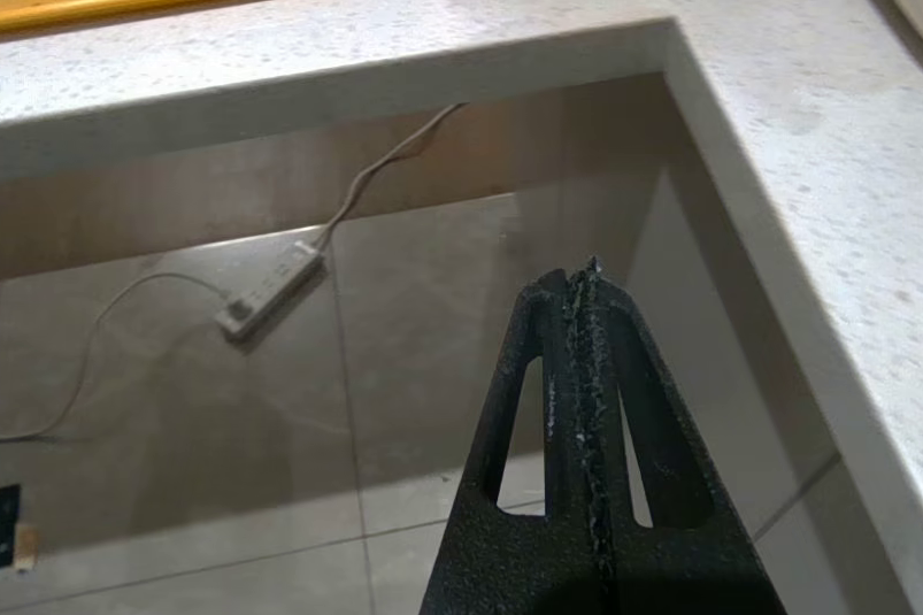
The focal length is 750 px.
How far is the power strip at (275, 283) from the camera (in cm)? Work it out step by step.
Actual size ≈ 21.3 cm
Opposite edges: (224, 332), (314, 247)
Apparent size = √((314 − 224)² + (332 − 247)²) = 124 px
Depth = focal length × actual size ÷ apparent size = 750 × 21.3 ÷ 124 = 128.8 cm
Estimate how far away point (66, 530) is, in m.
1.094
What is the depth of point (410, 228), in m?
1.358
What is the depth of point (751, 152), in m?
0.347
